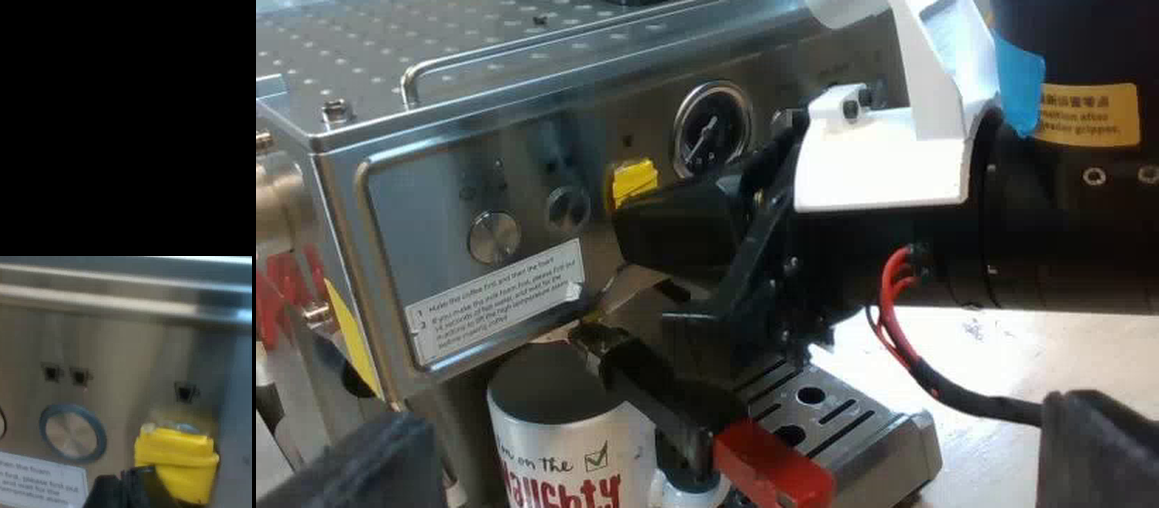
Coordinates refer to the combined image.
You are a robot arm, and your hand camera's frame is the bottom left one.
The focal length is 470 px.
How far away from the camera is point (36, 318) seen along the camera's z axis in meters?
0.120

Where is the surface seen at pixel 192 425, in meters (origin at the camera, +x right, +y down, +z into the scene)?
(0.018, 0.012, 0.124)

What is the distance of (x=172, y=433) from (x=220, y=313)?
0.035 metres

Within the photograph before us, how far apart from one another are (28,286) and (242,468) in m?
0.073

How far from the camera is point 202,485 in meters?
0.126

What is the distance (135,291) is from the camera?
110 millimetres

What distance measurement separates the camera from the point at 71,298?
11.5cm

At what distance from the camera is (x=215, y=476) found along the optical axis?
13.0 centimetres

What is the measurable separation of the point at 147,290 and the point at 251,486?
60mm

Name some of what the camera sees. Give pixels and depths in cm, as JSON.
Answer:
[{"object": "yellow button", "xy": [176, 452], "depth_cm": 12.5}]

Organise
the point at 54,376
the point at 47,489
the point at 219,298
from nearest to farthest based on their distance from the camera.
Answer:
the point at 219,298
the point at 54,376
the point at 47,489

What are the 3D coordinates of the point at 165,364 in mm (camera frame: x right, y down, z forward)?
(10, -4, 117)

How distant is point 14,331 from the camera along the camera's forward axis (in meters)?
0.124

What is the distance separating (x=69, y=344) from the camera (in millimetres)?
121

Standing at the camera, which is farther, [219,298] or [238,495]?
[238,495]

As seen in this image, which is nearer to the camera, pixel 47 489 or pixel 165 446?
pixel 165 446

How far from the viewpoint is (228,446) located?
12.4 centimetres
